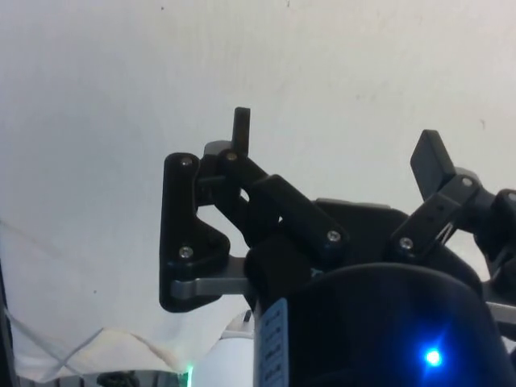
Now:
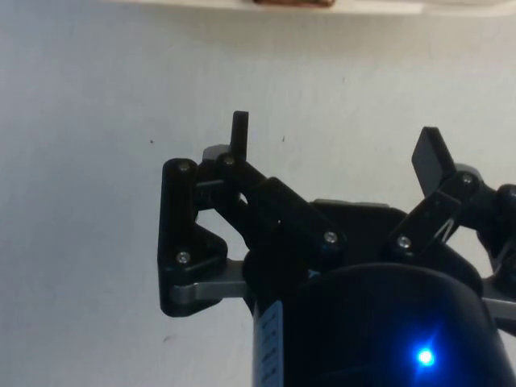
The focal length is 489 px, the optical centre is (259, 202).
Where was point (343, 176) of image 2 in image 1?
[345, 44]
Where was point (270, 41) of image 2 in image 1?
out of view
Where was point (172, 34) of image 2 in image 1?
out of view
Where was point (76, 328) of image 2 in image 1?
[105, 189]
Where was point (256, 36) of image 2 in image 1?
out of view
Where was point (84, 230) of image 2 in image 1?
[105, 99]
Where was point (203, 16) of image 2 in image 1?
out of view
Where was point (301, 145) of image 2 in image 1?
[305, 12]
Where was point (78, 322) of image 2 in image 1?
[106, 184]
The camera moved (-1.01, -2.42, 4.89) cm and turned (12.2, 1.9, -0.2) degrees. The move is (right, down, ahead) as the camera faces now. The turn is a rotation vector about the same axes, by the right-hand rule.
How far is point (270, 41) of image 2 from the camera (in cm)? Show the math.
Match in image 1: out of view, so can't triangulate
Depth by eye ≈ 40.0 cm
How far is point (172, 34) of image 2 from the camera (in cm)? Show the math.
Match in image 1: out of view, so can't triangulate
Depth by eye ≈ 39.4 cm
